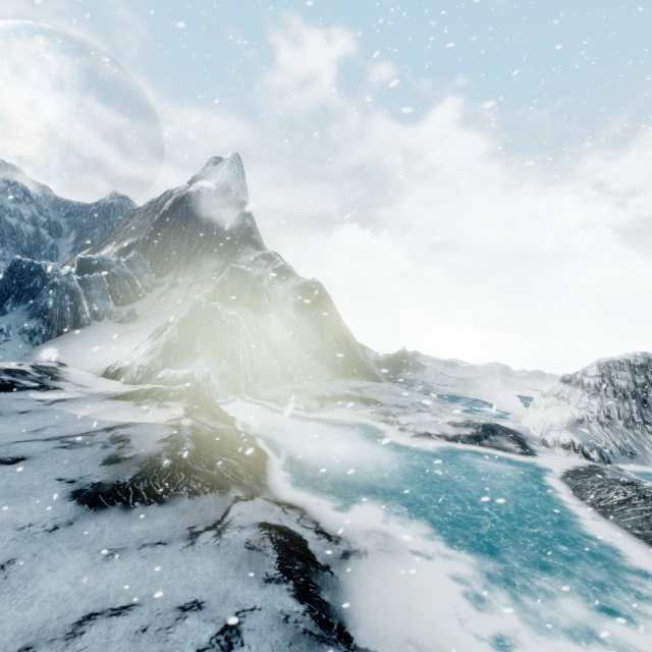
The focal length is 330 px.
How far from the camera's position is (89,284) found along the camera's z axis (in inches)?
1147

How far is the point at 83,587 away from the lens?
4.46 metres

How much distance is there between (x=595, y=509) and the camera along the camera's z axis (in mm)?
9039

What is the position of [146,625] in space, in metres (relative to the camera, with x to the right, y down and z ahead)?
(-2.13, 3.55, 3.87)

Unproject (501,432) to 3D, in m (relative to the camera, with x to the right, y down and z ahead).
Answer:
(8.30, 5.03, 15.39)

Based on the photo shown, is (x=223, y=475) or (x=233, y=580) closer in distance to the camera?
(x=233, y=580)

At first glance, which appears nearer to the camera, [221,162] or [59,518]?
[59,518]

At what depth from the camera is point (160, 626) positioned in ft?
12.7

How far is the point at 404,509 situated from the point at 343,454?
4.12 meters

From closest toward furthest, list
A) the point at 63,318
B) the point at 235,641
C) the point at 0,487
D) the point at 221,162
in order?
the point at 235,641, the point at 0,487, the point at 63,318, the point at 221,162

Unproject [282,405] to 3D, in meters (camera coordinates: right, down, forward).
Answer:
(-2.40, 4.44, 18.09)

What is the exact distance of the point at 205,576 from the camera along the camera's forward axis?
15.8ft

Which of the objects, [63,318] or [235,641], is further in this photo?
[63,318]

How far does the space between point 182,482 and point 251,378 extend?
51.3 feet

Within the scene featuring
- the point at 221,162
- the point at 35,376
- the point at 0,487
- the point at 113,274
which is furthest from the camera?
the point at 221,162

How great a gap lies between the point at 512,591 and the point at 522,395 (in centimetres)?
3775

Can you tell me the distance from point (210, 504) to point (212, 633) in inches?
126

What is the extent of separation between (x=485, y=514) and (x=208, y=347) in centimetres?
1845

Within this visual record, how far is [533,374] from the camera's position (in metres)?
69.1

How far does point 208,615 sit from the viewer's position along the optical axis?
4094 mm

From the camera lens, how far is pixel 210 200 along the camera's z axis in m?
49.2

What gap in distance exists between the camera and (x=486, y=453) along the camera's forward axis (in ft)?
45.1

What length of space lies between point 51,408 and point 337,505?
11164mm
